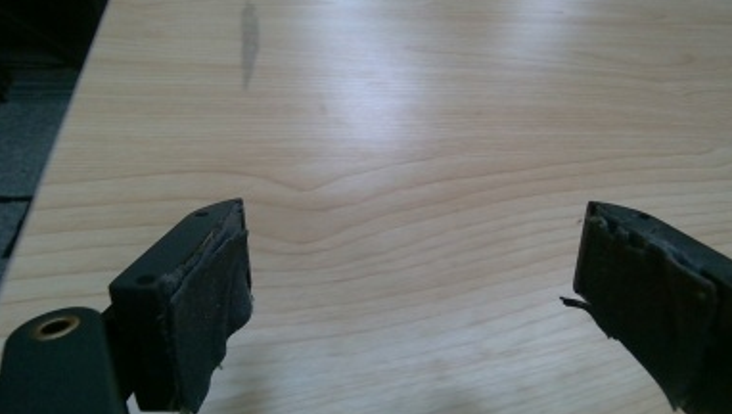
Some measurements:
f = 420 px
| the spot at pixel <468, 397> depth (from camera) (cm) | 11.8 |
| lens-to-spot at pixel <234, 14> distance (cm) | 24.0 |
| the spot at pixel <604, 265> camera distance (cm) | 8.6 |
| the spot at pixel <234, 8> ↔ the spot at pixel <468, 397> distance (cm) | 23.7 |
